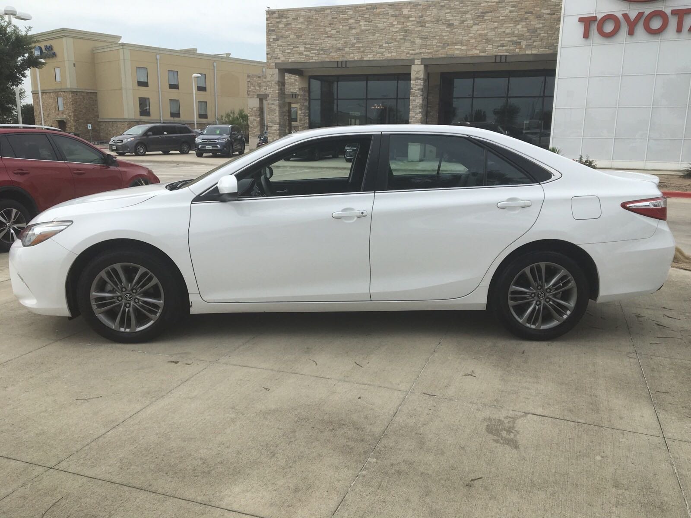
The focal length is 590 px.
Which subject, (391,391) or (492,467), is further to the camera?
(391,391)

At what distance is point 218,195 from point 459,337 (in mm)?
2220

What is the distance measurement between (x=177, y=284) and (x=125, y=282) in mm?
398

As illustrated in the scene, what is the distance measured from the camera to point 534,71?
30.4m

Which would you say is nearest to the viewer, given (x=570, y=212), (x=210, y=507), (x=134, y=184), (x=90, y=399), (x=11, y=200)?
(x=210, y=507)

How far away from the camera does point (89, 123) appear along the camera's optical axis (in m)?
63.0

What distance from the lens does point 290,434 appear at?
10.6ft

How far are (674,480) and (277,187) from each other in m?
3.27

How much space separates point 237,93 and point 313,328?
227 ft

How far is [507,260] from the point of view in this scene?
4520mm

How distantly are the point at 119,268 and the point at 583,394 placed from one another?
11.1 ft

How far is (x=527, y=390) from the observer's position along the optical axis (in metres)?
3.79

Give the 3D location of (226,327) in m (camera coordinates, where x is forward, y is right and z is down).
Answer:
(5.01, -1.01, 0.59)

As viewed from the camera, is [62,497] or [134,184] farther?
[134,184]

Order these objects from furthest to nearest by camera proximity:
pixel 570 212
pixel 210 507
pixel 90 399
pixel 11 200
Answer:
pixel 11 200, pixel 570 212, pixel 90 399, pixel 210 507

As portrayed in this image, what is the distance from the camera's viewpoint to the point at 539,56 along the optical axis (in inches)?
1080

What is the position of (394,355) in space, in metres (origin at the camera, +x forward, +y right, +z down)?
(4.40, 0.37, 0.72)

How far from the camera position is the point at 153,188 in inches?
195

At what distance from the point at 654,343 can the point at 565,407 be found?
159 cm

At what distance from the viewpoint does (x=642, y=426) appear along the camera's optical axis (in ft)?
11.0

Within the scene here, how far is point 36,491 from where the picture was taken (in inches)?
107

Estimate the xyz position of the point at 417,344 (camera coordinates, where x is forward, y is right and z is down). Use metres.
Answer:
(4.62, 0.57, 0.67)

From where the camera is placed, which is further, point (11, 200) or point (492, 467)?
point (11, 200)
